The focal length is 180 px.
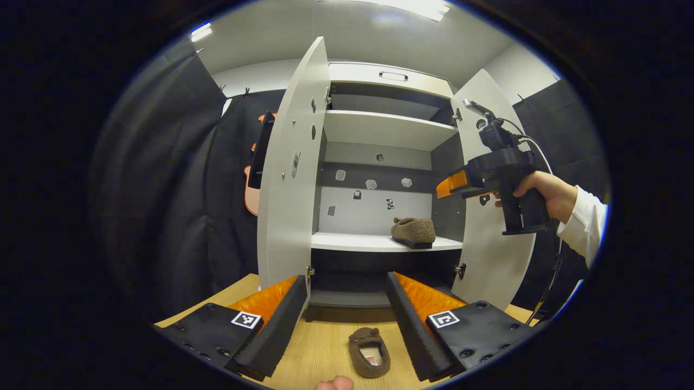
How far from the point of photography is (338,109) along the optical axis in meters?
0.779

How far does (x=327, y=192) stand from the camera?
2.623ft

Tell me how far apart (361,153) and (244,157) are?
0.806 m

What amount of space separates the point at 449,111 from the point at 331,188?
0.680m

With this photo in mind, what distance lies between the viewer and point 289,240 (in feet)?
0.964

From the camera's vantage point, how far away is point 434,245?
50.3cm

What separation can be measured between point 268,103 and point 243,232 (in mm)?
1098

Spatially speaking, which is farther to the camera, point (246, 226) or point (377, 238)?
point (246, 226)

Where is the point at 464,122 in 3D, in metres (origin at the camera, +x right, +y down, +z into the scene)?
(0.436, -0.315, 0.471)

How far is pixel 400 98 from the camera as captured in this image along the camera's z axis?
2.059 ft

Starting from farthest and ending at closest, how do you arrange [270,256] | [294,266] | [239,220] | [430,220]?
[239,220], [430,220], [294,266], [270,256]

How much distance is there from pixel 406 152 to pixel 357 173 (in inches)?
11.27

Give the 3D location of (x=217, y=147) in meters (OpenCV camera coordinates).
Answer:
(-0.889, -0.401, 0.909)

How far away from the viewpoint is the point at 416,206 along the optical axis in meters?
0.811

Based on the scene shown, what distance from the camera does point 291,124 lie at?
255mm

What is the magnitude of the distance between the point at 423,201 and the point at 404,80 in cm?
66.4

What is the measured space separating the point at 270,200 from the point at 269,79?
1.620 metres

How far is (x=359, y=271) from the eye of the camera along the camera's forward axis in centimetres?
75.6

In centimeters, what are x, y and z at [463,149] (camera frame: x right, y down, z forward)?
(42.9, -20.3, 50.7)

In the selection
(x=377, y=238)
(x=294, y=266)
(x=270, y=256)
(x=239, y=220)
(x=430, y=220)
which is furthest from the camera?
(x=239, y=220)

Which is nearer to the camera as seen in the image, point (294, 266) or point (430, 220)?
point (294, 266)

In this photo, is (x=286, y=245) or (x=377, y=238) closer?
(x=286, y=245)

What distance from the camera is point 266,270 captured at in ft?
0.654
